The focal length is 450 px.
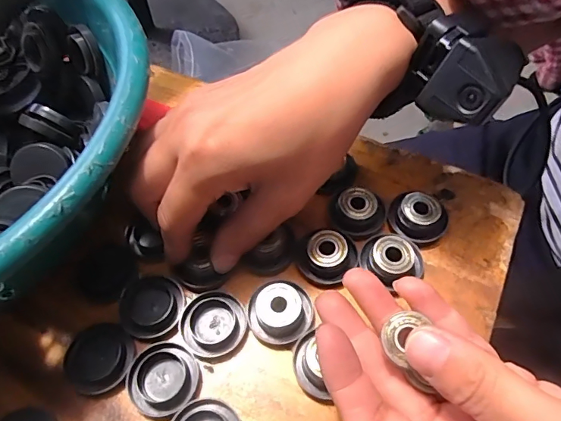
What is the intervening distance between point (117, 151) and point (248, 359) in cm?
11.5

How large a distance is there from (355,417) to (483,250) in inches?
5.19

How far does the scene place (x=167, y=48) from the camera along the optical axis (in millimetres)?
1118

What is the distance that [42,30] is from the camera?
11.12 inches

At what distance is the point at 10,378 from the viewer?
0.711 feet

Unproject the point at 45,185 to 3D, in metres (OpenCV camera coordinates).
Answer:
(-0.127, -0.013, 0.240)

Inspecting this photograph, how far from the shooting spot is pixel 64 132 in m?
0.255

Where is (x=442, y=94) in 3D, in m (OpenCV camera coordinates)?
(0.069, -0.049, 0.190)

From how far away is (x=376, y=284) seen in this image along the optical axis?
7.40 inches

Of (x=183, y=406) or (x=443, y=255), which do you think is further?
(x=443, y=255)

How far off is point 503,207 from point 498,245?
0.027 m

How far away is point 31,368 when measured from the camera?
0.723 feet

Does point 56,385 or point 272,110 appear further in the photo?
point 56,385

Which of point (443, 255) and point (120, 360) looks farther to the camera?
point (443, 255)

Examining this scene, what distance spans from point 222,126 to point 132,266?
0.108m

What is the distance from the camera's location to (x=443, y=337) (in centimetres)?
15.9

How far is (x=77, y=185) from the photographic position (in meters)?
0.174

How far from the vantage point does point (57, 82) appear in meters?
0.294

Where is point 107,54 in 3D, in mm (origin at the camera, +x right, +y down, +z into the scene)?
(-103, -93, 264)

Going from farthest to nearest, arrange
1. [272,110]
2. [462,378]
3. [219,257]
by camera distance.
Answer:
1. [219,257]
2. [272,110]
3. [462,378]

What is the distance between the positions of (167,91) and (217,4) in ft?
3.315

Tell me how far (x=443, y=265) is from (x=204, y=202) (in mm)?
136

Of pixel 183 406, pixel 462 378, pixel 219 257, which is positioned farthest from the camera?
pixel 219 257
